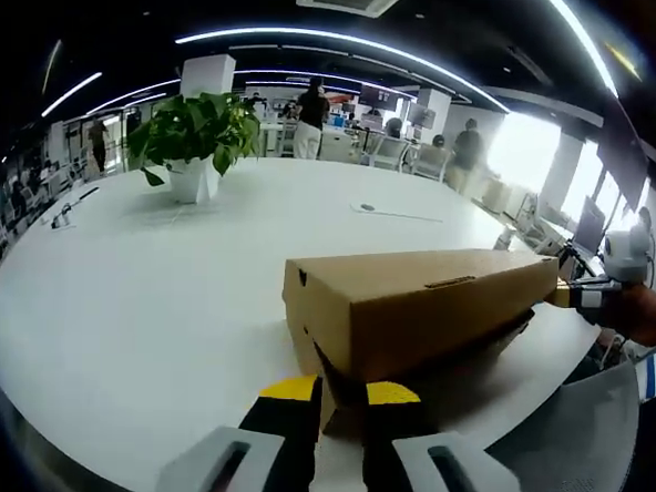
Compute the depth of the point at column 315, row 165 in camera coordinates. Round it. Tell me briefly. The camera sees the point at column 315, row 165 at a depth of 99 centimeters.
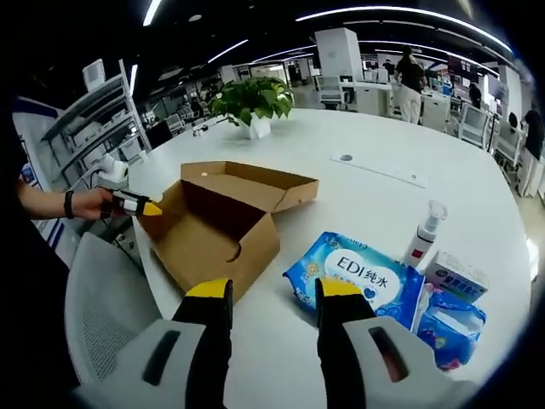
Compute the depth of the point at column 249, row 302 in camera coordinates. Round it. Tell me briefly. The camera sees the point at column 249, row 302 at a depth of 24 centimeters.
